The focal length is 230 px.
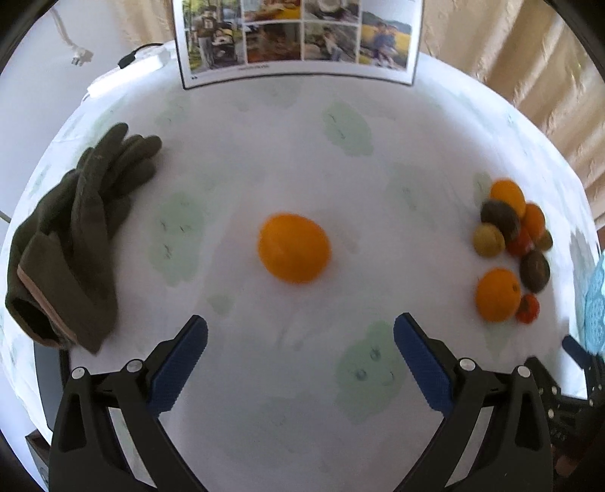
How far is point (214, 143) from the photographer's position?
180mm

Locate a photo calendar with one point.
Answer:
(299,38)

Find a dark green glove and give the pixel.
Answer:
(76, 235)

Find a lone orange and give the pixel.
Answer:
(294,253)

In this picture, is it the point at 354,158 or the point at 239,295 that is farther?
the point at 354,158

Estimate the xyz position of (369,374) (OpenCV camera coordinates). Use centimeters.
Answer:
(4.1, 7.4, 11.9)

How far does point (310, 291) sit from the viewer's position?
13.6cm

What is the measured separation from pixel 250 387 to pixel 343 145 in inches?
7.60

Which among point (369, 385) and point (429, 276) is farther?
point (429, 276)

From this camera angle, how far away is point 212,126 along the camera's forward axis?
0.19 meters

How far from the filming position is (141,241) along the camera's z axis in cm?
14.5

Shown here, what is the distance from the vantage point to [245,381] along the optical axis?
0.12 metres

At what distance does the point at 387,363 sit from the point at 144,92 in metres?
0.44

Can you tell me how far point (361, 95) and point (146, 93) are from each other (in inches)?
11.98

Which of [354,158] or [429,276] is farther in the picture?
[354,158]

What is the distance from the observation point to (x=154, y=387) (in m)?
0.06

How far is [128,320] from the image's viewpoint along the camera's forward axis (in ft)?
0.41

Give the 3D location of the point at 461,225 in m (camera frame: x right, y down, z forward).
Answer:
(0.133, -0.020, 0.158)

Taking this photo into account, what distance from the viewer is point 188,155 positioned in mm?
175

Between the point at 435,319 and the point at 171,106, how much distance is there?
334mm
